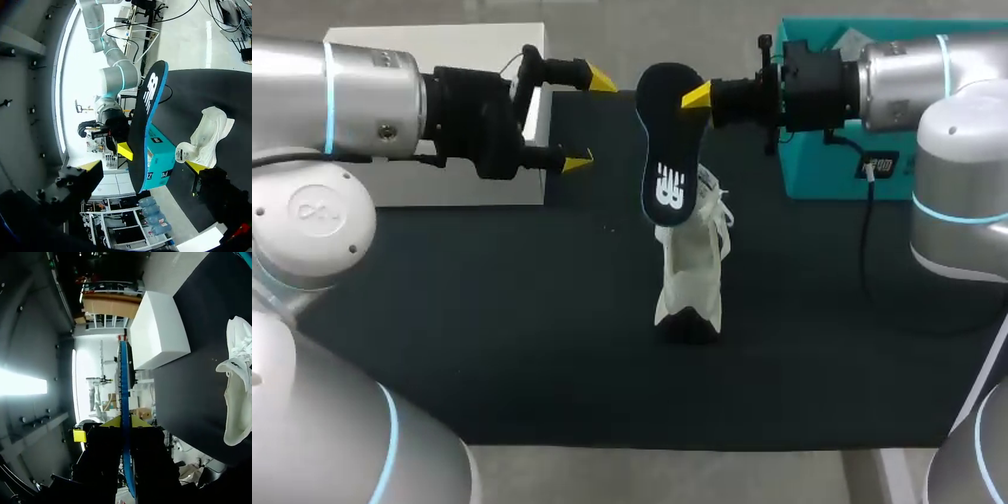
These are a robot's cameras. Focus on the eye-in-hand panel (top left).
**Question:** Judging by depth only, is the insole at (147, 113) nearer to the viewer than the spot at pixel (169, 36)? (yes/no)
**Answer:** yes

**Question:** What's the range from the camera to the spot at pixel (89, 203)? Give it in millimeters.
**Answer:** 2429

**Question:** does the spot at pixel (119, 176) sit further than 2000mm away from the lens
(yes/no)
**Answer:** yes

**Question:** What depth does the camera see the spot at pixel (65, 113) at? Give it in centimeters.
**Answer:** 305.2

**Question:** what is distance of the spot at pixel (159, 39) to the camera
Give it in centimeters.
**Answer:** 201.9

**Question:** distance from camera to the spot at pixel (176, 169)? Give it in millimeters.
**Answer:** 526

